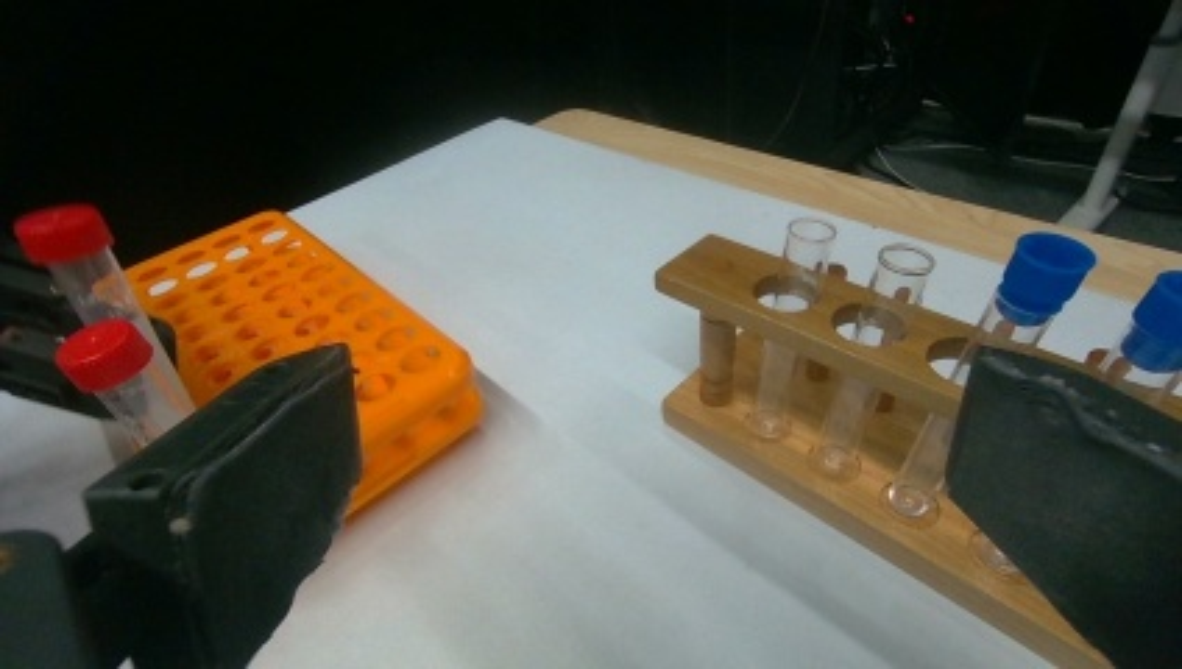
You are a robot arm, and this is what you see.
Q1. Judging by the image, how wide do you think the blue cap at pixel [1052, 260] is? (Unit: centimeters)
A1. 1.6 centimetres

